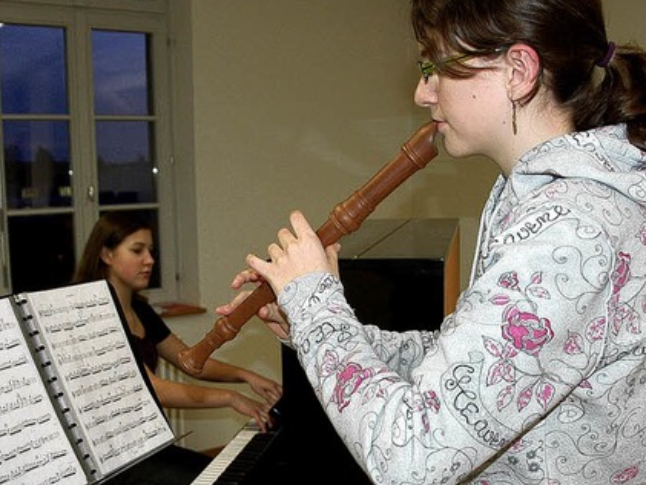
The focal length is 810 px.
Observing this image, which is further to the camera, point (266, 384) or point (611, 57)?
point (266, 384)

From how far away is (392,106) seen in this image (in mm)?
4911

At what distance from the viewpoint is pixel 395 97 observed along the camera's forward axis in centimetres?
492

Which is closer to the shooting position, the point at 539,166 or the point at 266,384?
the point at 539,166

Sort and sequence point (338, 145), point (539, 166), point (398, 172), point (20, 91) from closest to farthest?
1. point (539, 166)
2. point (398, 172)
3. point (20, 91)
4. point (338, 145)

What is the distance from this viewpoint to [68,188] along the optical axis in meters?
3.98

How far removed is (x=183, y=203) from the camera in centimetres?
425

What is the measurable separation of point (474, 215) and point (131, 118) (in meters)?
2.00

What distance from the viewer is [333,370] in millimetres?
770

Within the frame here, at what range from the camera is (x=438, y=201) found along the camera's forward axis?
4900 mm

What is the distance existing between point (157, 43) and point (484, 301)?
378cm

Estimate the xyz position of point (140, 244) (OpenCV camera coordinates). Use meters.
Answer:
(-0.63, 0.01, 2.80)

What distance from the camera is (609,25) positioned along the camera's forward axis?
3924mm

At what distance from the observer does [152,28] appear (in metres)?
4.17

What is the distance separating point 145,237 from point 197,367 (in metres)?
1.53

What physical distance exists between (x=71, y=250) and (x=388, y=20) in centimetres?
230

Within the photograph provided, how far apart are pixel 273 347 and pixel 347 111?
56.3 inches

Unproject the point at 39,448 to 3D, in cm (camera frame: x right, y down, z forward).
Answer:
(-44, 32, 125)

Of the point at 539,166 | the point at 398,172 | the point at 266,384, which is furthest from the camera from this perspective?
the point at 266,384

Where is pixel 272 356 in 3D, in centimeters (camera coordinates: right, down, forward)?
(-28, 62, 439)

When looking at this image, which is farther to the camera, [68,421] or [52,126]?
[52,126]

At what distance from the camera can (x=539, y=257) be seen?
2.35 ft

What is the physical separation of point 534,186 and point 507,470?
0.30 meters
